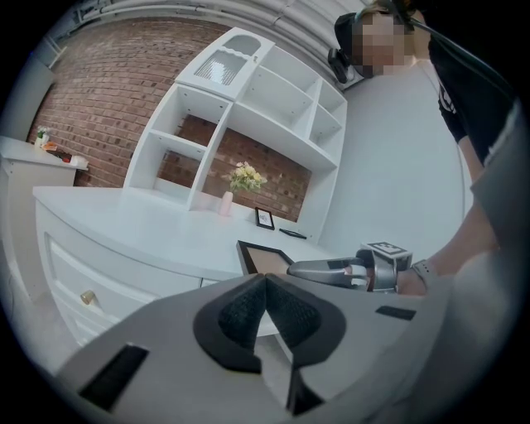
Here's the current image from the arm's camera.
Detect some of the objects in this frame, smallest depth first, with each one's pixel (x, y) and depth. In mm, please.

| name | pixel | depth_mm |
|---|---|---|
| pink vase | [224, 209] | 594 |
| small potted plant | [244, 177] | 601 |

